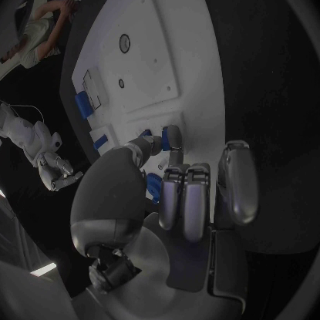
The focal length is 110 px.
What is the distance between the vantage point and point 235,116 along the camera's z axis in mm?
96

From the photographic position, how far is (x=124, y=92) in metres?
0.148

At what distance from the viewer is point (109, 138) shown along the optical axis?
240 millimetres

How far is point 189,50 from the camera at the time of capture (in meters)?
0.083

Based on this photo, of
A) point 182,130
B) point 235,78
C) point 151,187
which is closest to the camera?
point 235,78

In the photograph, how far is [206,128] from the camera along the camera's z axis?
12.0cm

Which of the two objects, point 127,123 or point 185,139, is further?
point 127,123

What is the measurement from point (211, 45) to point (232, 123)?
0.071 meters

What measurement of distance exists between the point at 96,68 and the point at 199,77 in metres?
0.197

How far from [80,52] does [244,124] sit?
13.80 inches

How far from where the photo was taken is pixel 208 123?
0.115 meters

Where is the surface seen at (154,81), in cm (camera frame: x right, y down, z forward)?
(-0.6, -7.7, 11.4)

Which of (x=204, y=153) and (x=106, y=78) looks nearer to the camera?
(x=204, y=153)

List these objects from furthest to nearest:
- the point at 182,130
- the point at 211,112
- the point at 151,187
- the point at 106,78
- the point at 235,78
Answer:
1. the point at 151,187
2. the point at 106,78
3. the point at 182,130
4. the point at 211,112
5. the point at 235,78

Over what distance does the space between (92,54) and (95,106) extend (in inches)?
3.66

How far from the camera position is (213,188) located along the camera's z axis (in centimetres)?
16.0

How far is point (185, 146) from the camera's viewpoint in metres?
0.141

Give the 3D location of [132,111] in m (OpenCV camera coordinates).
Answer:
(-0.047, -0.067, 0.170)

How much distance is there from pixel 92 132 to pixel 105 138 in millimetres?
99

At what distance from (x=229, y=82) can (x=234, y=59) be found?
0.020m

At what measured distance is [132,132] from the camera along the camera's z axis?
0.611ft

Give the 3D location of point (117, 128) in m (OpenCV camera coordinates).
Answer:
(-0.096, -0.057, 0.221)

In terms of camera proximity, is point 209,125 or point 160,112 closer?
point 209,125
